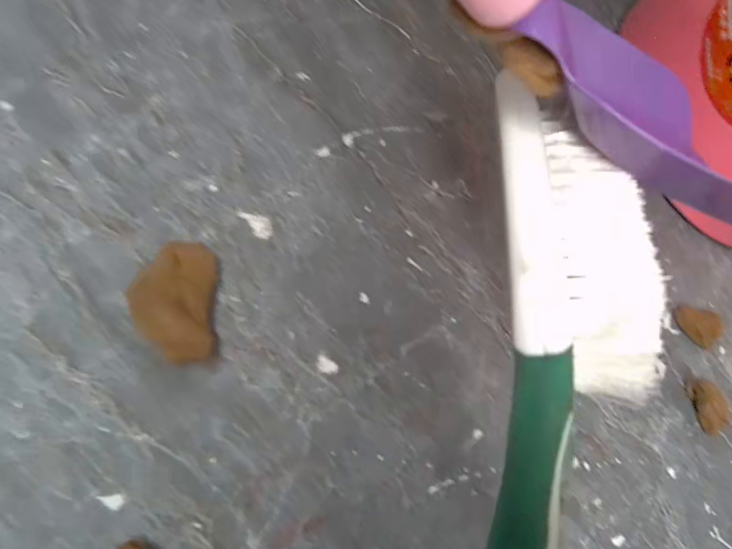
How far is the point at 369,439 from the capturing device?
9.57 inches

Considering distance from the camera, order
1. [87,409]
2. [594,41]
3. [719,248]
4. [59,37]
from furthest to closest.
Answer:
[719,248], [59,37], [87,409], [594,41]

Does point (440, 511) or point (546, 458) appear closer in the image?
point (546, 458)

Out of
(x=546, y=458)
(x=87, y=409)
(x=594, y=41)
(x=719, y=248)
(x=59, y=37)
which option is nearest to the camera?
(x=546, y=458)

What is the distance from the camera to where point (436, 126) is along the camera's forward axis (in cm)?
29.1

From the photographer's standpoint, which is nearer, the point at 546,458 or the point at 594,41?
the point at 546,458

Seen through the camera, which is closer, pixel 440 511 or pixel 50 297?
pixel 50 297

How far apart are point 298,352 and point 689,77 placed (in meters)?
0.217

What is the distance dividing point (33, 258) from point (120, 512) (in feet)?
0.237

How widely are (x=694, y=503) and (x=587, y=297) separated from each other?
237mm

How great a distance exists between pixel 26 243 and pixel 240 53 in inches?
3.71

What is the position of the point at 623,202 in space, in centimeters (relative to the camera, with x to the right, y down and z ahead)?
(5.1, -1.3, 12.5)

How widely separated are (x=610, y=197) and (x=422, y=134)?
0.168 meters

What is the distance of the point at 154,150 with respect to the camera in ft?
0.790

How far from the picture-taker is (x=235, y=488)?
224 mm

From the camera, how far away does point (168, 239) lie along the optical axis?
235mm

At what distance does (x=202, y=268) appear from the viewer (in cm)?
22.9

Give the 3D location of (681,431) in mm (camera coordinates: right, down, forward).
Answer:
(152, 71, 303)

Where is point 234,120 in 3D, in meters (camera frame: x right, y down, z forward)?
(-0.044, -0.052, 0.255)

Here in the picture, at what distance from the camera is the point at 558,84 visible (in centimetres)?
13.2

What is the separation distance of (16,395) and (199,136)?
0.300 feet

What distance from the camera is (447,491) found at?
0.250 metres

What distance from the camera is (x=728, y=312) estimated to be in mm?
340
